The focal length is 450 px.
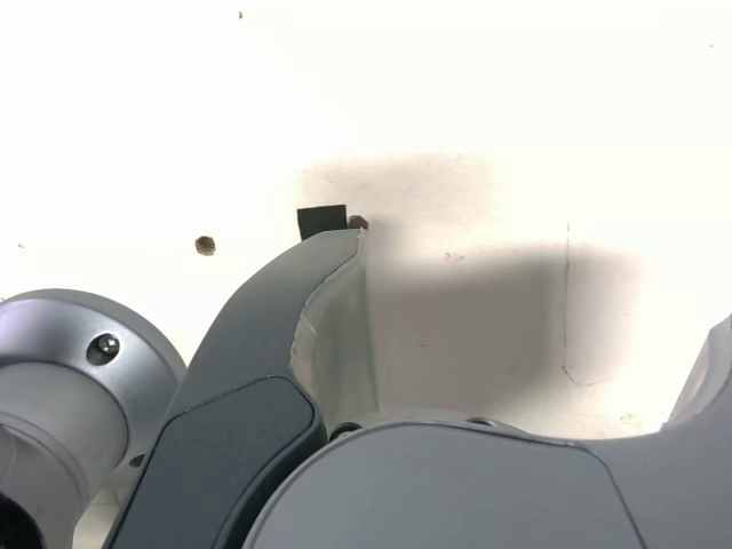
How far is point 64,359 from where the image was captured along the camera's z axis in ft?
0.60

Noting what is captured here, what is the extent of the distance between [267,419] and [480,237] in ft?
0.46

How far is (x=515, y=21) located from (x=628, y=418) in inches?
7.55

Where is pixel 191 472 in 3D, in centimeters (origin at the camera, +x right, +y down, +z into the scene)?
(-2.4, 2.8, 6.3)

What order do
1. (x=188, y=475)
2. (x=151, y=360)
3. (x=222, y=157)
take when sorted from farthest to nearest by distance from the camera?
(x=151, y=360), (x=222, y=157), (x=188, y=475)

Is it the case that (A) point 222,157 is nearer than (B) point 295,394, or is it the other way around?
(B) point 295,394

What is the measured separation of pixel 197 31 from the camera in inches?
6.18

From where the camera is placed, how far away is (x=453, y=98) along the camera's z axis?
166mm

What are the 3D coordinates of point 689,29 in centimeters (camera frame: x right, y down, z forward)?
(11.7, -8.8, 15.9)

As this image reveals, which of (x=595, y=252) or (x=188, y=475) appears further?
(x=595, y=252)

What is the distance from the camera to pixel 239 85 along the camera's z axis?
0.16 metres

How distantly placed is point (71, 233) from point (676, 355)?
0.28m

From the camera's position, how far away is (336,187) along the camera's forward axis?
0.583 ft

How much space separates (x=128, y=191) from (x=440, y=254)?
12.9 centimetres

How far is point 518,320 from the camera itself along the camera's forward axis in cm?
20.1

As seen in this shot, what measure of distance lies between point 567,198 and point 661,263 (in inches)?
2.14

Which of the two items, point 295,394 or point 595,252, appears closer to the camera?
point 295,394

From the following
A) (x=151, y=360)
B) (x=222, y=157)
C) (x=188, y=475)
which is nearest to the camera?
(x=188, y=475)

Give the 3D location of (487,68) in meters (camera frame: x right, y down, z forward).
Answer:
(0.046, -0.076, 0.162)

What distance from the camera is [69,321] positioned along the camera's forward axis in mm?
186

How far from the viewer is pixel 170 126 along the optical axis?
16.8 centimetres

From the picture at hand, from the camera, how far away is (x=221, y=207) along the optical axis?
18.0 centimetres

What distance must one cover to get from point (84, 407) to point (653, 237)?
24.4 centimetres
